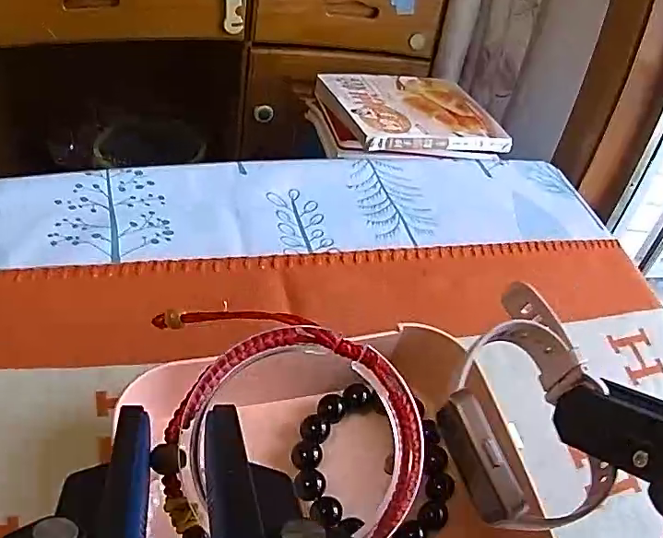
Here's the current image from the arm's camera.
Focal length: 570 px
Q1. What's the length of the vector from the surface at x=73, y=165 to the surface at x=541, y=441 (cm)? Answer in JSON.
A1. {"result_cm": 103.3}

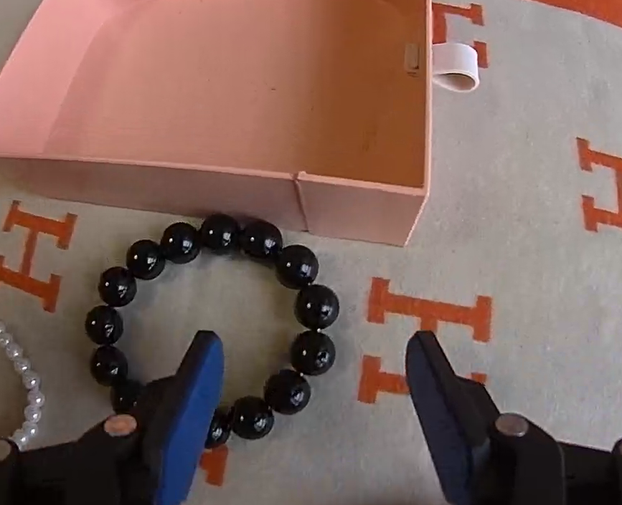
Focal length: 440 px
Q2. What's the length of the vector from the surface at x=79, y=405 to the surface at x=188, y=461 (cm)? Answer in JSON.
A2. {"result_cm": 10.2}

